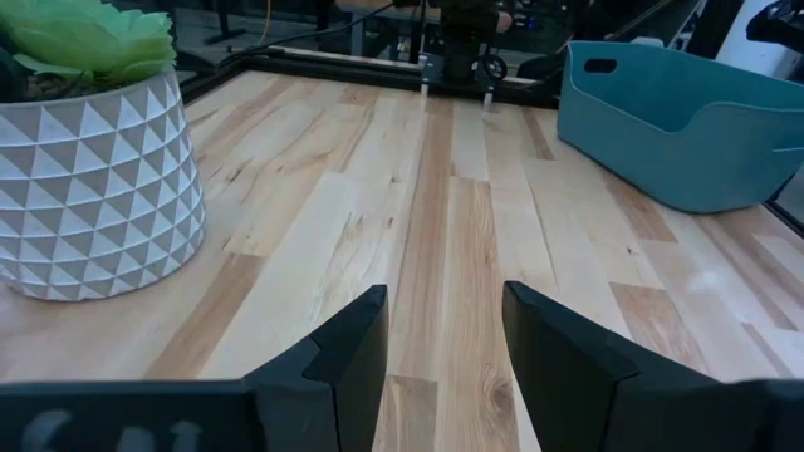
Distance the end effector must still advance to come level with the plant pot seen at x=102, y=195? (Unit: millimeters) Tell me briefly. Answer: 122 mm more.
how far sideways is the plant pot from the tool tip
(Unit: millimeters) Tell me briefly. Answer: Around 181 mm left.
